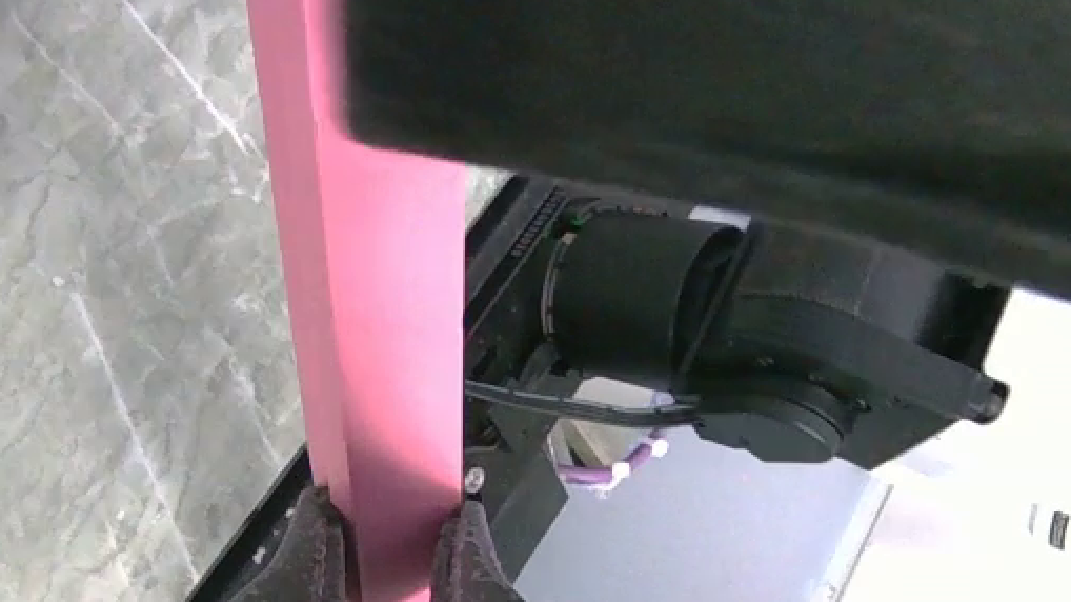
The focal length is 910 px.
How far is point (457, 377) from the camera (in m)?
0.123
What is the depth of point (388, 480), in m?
0.125
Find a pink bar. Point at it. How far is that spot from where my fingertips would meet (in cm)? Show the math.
Where the fingertips would meet: pixel (408, 514), depth ≈ 14.9 cm
Pink bar: pixel (371, 203), depth ≈ 10.1 cm
Forward = object depth − fingertip depth = 10.1 − 14.9 = -4.8 cm
Right of the fingertips ≈ -0.2 cm
Down from the fingertips ≈ -4.0 cm
Straight-line distance = √(forward² + right² + down²) = √((-4.8)² + (-0.2)² + (-4.0)²) = 6.3 cm
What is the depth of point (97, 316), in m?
0.223
